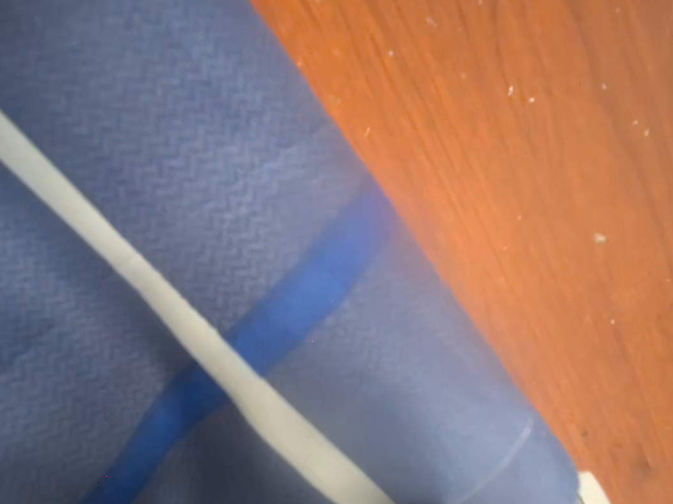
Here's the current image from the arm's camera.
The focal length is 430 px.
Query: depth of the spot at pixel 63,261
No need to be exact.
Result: Its depth is about 3 inches.
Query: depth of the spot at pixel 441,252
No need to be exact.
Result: Its depth is about 5 inches.
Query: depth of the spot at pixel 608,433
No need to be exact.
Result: Its depth is about 7 inches.
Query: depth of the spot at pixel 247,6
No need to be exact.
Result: Its depth is about 4 inches.
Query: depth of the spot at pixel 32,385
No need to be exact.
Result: Its depth is about 3 inches.
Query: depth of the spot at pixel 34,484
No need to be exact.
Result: Its depth is about 3 inches.
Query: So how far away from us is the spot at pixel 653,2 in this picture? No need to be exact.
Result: Roughly 7 inches.
